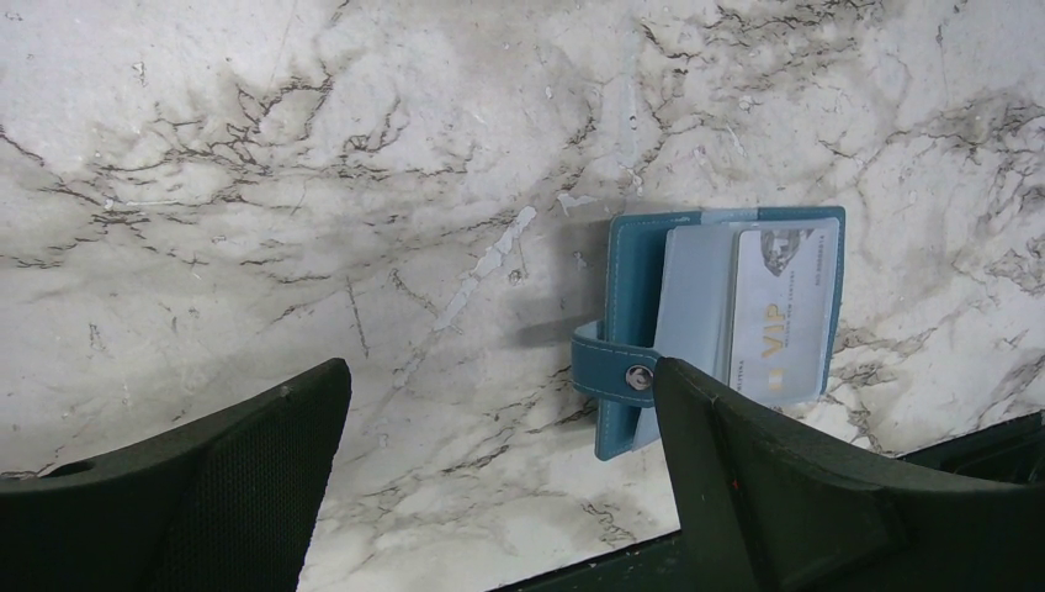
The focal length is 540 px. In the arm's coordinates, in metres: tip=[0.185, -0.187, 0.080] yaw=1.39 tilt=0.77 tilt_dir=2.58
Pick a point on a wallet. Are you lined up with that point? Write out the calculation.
Wallet: pixel (615, 354)
Spot straight below the gripper: (445, 319)
Error right in the image ≈ 0.052 m
Error up in the image ≈ -0.008 m
Image right, in the arm's axes = (cos(yaw), sin(yaw)) = (cos(1.39), sin(1.39)) = (0.180, 0.984)
Image up, in the arm's axes = (-sin(yaw), cos(yaw)) = (-0.984, 0.180)
Move = error right * image right + error up * image up = 0.052 * (0.180, 0.984) + (-0.008) * (-0.984, 0.180) = (0.017, 0.050) m
New position = tip + move = (0.185, -0.187) + (0.017, 0.050) = (0.202, -0.137) m
Length of the move = sqrt(0.017^2 + 0.050^2) = 0.053 m
Lined up (within 0.02 m)? 0.053 >= 0.02, so no
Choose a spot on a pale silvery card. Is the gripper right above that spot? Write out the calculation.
Pale silvery card: pixel (785, 252)
Spot straight below the gripper: (445, 319)
Error right in the image ≈ 0.161 m
Error up in the image ≈ 0.024 m
Image right, in the arm's axes = (cos(yaw), sin(yaw)) = (cos(1.39), sin(1.39)) = (0.180, 0.984)
Image up, in the arm's axes = (-sin(yaw), cos(yaw)) = (-0.984, 0.180)
Move = error right * image right + error up * image up = 0.161 * (0.180, 0.984) + 0.024 * (-0.984, 0.180) = (0.005, 0.163) m
New position = tip + move = (0.185, -0.187) + (0.005, 0.163) = (0.190, -0.024) m
Length of the move = sqrt(0.005^2 + 0.163^2) = 0.163 m
Lined up (within 0.02 m)? 0.163 >= 0.02, so no
